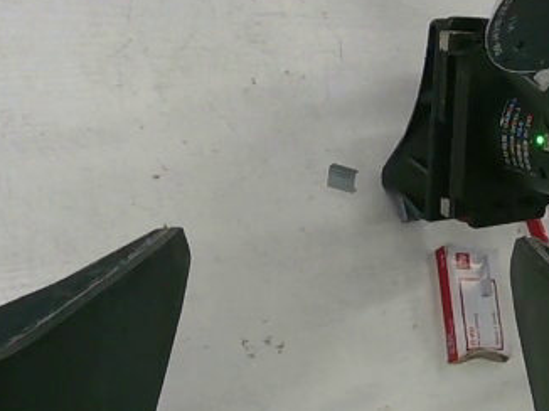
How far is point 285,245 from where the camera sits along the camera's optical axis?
1.192 ft

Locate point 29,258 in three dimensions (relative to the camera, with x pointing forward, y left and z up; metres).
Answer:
(0.319, 0.110, -0.024)

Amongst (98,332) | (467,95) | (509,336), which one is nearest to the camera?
(98,332)

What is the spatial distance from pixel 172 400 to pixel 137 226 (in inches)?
3.34

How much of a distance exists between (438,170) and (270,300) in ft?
0.361

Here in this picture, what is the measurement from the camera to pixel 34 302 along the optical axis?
10.7cm

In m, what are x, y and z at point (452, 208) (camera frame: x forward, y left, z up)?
(0.307, -0.084, -0.001)

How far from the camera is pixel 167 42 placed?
38.3 cm

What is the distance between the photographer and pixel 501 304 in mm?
396

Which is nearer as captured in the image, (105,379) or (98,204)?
(105,379)

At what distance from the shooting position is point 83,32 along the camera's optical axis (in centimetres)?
36.7

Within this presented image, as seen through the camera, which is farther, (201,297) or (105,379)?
(201,297)

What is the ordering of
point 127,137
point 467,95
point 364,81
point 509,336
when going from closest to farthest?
point 467,95, point 127,137, point 509,336, point 364,81

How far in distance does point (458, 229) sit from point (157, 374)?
0.302 metres

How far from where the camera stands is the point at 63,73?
1.168 ft

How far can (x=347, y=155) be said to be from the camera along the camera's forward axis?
0.397m

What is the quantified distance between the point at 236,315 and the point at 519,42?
0.202m

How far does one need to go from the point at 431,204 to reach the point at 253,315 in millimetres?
106

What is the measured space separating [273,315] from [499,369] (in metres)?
0.142

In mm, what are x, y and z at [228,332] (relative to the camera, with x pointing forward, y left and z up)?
(337, 22, -63)

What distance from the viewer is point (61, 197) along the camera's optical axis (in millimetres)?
334

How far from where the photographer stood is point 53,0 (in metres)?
0.368

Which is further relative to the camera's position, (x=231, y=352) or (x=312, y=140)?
(x=312, y=140)
